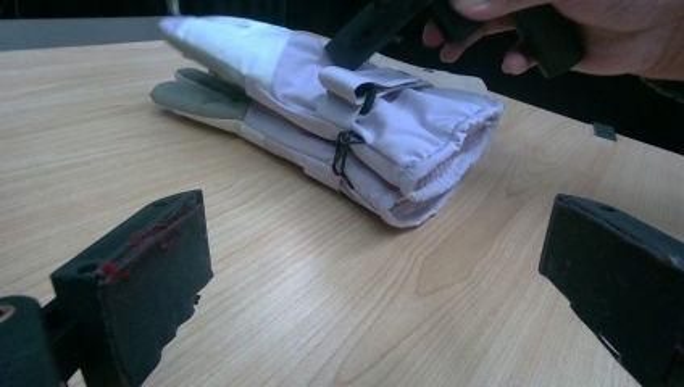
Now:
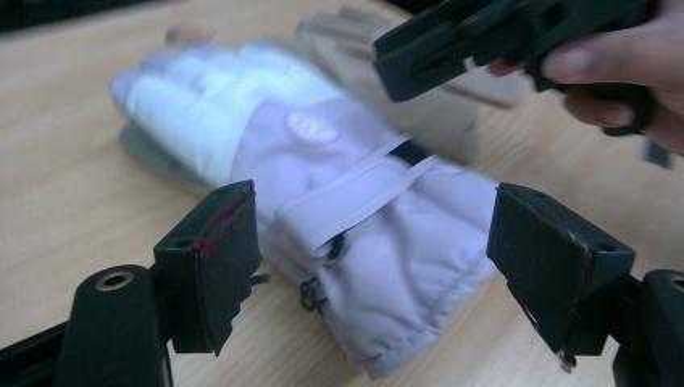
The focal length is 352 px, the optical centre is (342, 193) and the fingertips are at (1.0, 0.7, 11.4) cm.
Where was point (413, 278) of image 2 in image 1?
[432, 119]
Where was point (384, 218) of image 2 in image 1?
[401, 102]
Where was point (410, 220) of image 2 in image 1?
[422, 97]
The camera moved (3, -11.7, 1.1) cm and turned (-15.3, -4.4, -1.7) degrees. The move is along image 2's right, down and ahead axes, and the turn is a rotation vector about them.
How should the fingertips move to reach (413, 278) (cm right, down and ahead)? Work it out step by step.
Match in image 1: (432, 119)
Lens distortion: small
With the camera's turn undone = (432, 119) rotated by (15.3, 4.4, 1.7) degrees = (476, 13)
Parallax in y = 13 − 278 = -265 px
Pixels from centre = 13 − 193 = -180 px
Depth = (focal length × move down − pixels from centre × move ahead) ÷ parallax = (352 × (-11.7) − (-180) × 1.1) ÷ (-265) = (-4118.4 − (-198)) ÷ (-265) = -3920.4 ÷ (-265) = 14.8 cm
Right of the camera = (x − centre x) × depth ÷ focal length = (413 − 342) × 14.8 ÷ 352 = 3.0 cm
Down from the camera = (y − centre y) × depth ÷ focal length = (278 − 193) × 14.8 ÷ 352 = 3.6 cm
Offset = (right, down, depth) − fingertips = (3.0, 3.6, 14.8) − (1.0, 0.7, 11.4) = (2.0, 2.9, 3.4) cm
Between the fingers? no
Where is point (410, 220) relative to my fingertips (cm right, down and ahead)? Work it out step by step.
Match in image 1: (422, 97)
Lens distortion: small
With the camera's turn undone = (422, 97) rotated by (15.3, 4.4, 1.7) degrees = (468, -15)
Parallax in y = -15 − 220 = -235 px
Pixels from centre = -15 − 193 = -208 px
Depth = (focal length × move down − pixels from centre × move ahead) ÷ parallax = (352 × (-11.7) − (-208) × 1.1) ÷ (-235) = (-4118.4 − (-228.8)) ÷ (-235) = -3889.6 ÷ (-235) = 16.6 cm
Right of the camera = (x − centre x) × depth ÷ focal length = (410 − 342) × 16.6 ÷ 352 = 3.2 cm
Down from the camera = (y − centre y) × depth ÷ focal length = (220 − 193) × 16.6 ÷ 352 = 1.3 cm
Offset = (right, down, depth) − fingertips = (3.2, 1.3, 16.6) − (1.0, 0.7, 11.4) = (2.2, 0.6, 5.2) cm
Between the fingers? no
